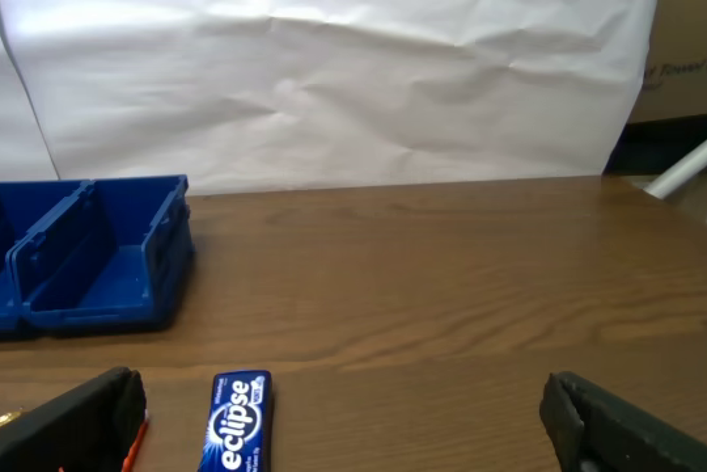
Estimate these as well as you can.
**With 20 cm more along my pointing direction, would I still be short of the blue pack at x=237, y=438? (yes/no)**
no

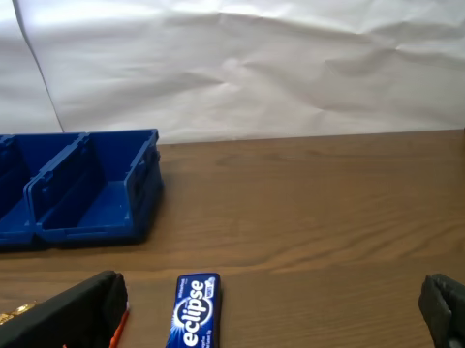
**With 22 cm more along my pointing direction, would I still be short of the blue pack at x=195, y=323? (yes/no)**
no

